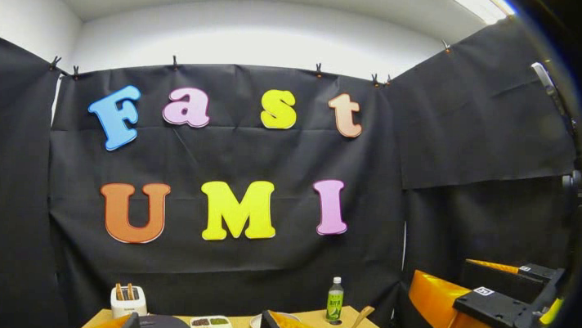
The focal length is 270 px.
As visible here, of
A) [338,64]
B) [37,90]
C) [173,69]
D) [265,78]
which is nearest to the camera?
[37,90]

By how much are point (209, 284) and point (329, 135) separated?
0.96 m

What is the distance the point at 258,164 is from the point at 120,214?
0.66m

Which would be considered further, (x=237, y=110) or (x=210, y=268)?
(x=237, y=110)

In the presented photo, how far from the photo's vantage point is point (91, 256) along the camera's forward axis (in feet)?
2.60

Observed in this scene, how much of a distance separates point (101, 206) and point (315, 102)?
3.846 ft

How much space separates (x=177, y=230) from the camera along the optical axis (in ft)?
3.20

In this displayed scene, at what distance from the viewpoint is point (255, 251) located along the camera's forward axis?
41.52 inches

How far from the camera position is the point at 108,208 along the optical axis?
887 mm

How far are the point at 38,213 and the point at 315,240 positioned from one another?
1235 millimetres

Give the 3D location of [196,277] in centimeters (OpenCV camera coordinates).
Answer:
(-37.8, 54.2, 94.6)

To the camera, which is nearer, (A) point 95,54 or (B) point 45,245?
(B) point 45,245

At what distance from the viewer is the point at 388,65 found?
1676mm

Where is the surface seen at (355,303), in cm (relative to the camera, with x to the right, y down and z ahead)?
(35.3, 70.2, 105.1)

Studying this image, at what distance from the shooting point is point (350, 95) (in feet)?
4.58

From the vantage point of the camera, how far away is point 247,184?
3.679 ft

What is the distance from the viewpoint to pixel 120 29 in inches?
57.71

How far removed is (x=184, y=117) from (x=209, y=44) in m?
0.74

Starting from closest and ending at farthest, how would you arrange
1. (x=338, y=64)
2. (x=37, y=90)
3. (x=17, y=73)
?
(x=17, y=73) < (x=37, y=90) < (x=338, y=64)

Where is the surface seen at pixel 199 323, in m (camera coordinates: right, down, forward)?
(-0.288, 0.636, 0.715)

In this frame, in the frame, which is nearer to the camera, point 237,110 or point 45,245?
point 45,245

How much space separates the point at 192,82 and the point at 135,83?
28.4 cm

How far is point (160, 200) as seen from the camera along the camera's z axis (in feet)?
3.21
